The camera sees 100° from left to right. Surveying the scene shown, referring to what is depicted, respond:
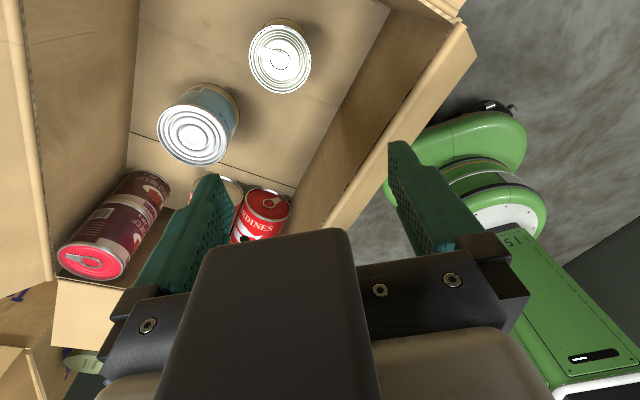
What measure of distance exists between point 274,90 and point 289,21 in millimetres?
79

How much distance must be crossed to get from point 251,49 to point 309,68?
0.058 meters

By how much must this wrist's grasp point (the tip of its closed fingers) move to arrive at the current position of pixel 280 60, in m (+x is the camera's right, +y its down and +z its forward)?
(-0.031, -0.126, 0.110)

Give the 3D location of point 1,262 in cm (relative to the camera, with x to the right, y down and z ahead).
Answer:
(-30.0, 5.9, 25.3)

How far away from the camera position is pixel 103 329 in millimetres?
356

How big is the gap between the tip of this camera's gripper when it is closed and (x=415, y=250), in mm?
73

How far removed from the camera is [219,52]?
1.041ft

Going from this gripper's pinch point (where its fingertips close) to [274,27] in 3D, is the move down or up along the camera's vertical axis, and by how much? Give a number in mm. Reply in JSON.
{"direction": "up", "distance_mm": 148}

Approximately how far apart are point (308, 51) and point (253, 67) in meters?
0.057

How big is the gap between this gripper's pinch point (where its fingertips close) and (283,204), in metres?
0.282

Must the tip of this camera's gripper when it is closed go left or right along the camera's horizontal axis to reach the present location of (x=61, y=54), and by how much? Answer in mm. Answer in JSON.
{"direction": "left", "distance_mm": 188}

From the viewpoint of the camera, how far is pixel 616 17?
96.5 cm

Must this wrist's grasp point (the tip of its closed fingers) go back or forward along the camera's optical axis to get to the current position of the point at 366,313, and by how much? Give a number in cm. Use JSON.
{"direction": "back", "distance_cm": 9.4}

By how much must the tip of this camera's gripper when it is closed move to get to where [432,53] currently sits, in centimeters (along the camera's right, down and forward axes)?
(9.0, -9.3, 3.7)

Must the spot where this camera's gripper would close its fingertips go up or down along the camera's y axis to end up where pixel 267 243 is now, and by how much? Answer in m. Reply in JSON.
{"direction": "down", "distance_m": 0.022}

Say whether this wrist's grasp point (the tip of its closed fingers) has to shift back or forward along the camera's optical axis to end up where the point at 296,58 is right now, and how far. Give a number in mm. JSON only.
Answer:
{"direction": "forward", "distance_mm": 110}

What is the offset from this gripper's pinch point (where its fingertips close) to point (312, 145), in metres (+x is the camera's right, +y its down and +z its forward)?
(-0.003, -0.069, 0.245)

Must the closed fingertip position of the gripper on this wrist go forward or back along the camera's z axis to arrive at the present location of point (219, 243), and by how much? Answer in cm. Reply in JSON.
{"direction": "back", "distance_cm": 2.1}

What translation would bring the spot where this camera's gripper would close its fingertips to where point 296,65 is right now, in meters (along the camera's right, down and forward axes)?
(-0.016, -0.123, 0.113)

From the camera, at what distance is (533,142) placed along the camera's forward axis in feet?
4.140
